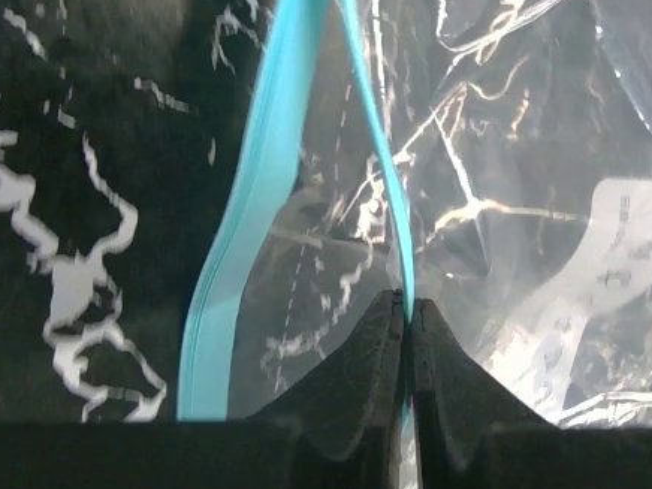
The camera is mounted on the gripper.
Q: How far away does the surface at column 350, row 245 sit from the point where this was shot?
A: about 6.6 in
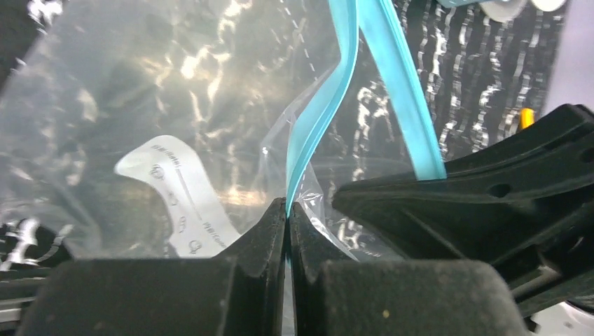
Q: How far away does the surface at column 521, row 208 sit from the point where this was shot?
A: about 5.3 in
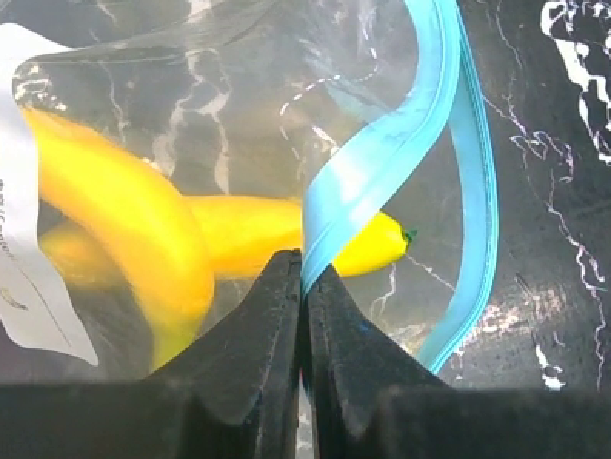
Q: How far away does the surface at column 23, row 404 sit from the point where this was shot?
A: about 1.3 in
